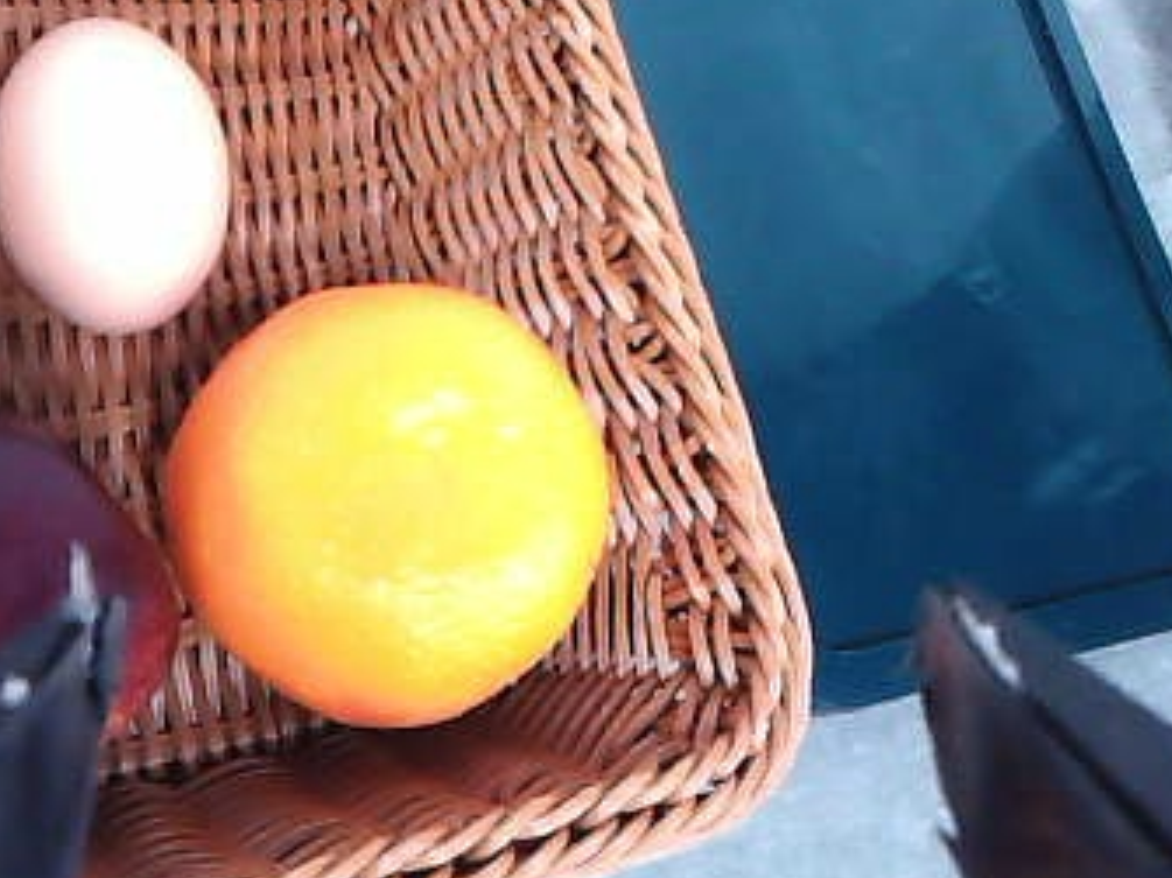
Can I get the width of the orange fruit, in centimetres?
~7 cm.
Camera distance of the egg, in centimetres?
~29 cm.
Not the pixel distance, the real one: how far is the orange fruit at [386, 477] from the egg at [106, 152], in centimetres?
~8 cm.
